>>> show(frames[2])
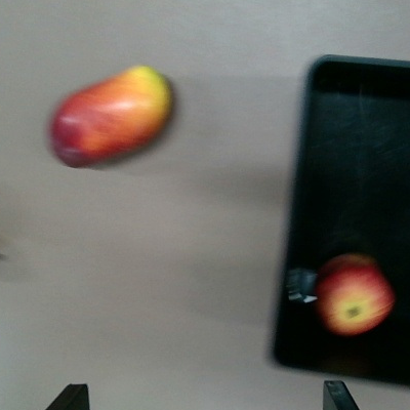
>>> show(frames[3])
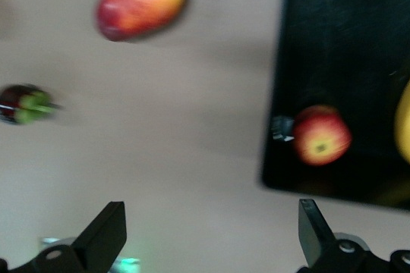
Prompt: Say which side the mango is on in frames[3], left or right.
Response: left

